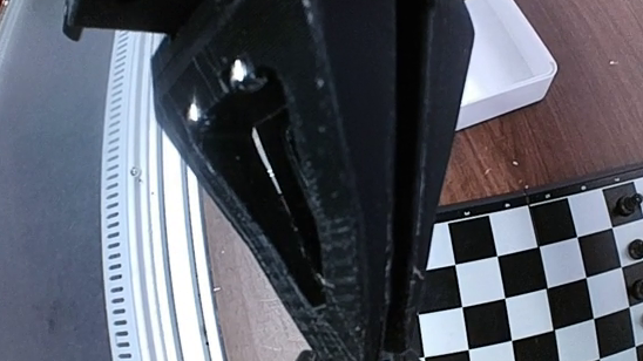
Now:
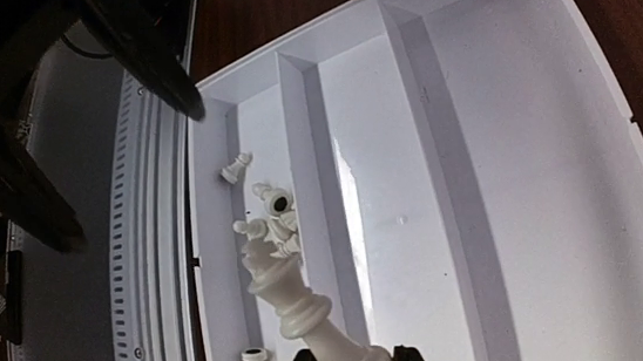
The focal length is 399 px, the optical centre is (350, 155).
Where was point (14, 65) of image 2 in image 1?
moved
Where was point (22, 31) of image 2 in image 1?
moved
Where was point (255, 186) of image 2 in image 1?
hidden
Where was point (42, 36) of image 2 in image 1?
moved
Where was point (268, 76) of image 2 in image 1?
out of view
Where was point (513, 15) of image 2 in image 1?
out of view
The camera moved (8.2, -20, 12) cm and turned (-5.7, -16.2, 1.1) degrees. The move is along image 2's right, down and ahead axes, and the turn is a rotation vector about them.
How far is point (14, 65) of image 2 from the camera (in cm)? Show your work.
Same point in image 1: it moved, so can't triangulate
Depth ≈ 9.8 cm
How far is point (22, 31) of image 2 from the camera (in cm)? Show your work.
Same point in image 1: it moved, so can't triangulate
Depth ≈ 9.2 cm
